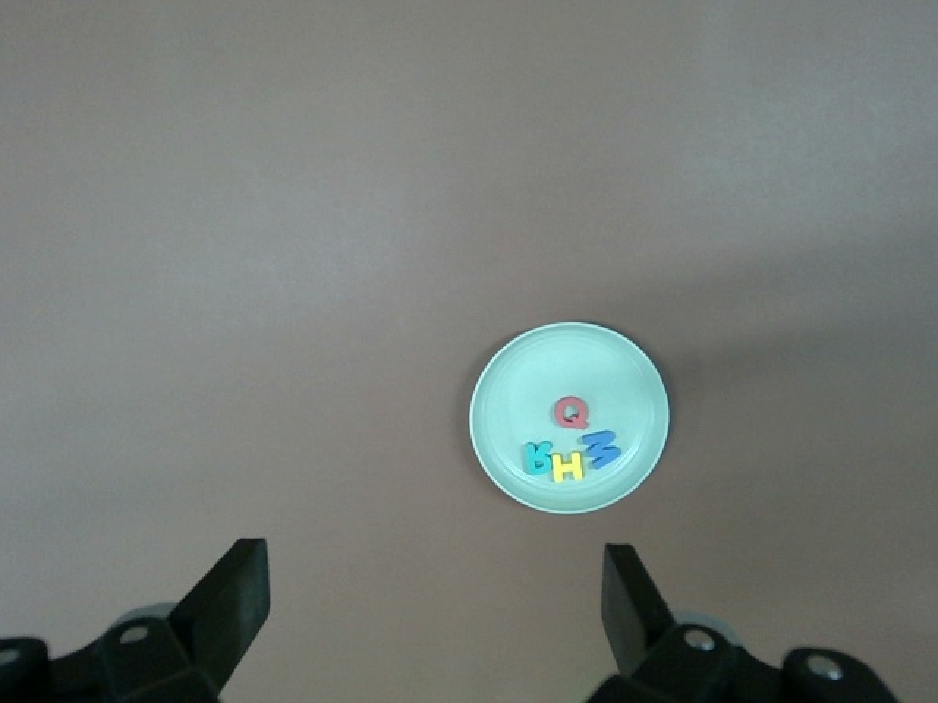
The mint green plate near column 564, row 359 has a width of 20 cm.
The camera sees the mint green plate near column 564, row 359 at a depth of 58 cm.
